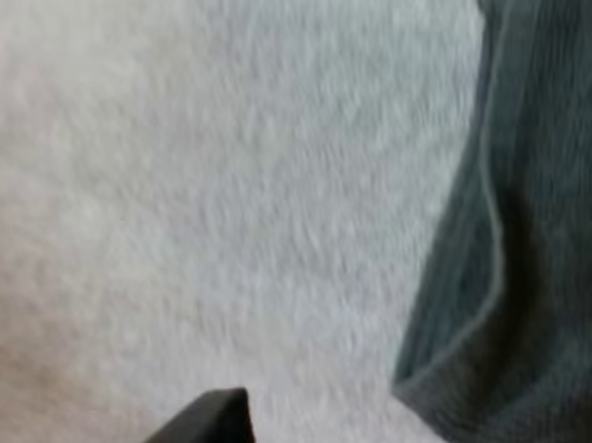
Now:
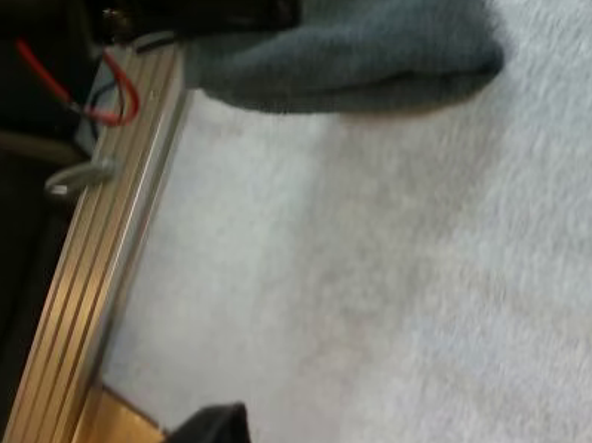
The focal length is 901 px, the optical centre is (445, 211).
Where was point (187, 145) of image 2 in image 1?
out of view
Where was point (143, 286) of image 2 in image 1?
out of view
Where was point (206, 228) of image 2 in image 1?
out of view
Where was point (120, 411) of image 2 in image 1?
out of view
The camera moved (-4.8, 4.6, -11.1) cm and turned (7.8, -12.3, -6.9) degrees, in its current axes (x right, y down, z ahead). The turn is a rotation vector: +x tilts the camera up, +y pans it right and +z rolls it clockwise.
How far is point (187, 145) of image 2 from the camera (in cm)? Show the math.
In image 1: out of view, so can't triangulate
Estimated depth ≈ 61.7 cm
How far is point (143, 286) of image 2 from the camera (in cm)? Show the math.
In image 1: out of view, so can't triangulate
Estimated depth ≈ 62.3 cm
